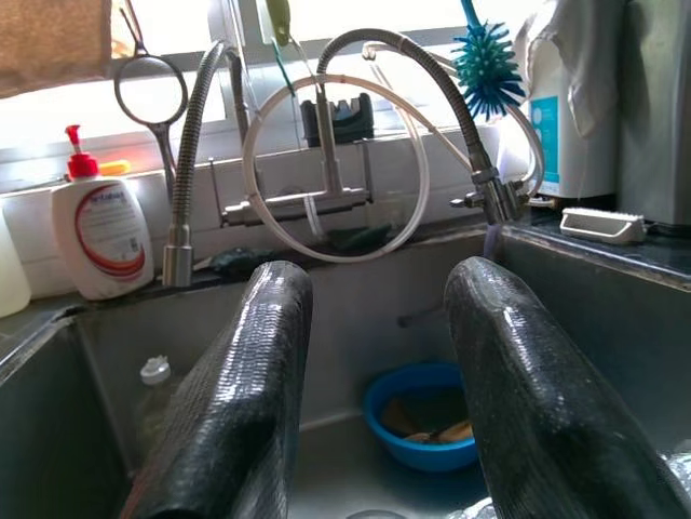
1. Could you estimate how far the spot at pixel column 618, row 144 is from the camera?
18.2 inches.
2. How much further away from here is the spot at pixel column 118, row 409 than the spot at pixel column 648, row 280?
5.6 inches.
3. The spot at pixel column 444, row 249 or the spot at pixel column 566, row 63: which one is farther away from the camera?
The spot at pixel column 444, row 249.
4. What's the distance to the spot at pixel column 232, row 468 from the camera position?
2.2 inches.
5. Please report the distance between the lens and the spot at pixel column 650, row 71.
16.2 inches.
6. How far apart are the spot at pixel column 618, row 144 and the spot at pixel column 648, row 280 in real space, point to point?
7.4 inches.
